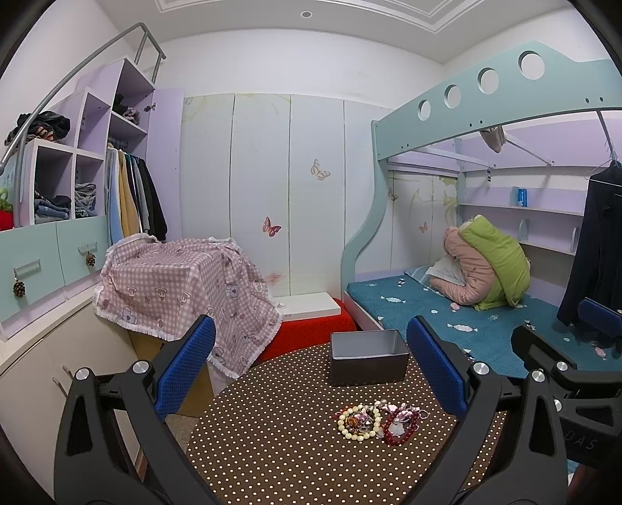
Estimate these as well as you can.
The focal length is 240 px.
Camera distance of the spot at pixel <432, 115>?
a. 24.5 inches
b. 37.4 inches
b. 37.4 inches
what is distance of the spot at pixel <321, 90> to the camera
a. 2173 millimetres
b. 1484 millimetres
b. 1484 millimetres
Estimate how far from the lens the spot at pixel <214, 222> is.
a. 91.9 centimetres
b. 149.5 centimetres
b. 149.5 centimetres
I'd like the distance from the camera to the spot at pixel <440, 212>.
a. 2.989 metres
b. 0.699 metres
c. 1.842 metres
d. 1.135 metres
c. 1.842 metres
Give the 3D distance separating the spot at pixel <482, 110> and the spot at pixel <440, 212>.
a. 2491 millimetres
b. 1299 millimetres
b. 1299 millimetres
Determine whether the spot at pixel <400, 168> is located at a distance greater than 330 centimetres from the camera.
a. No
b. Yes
a. No
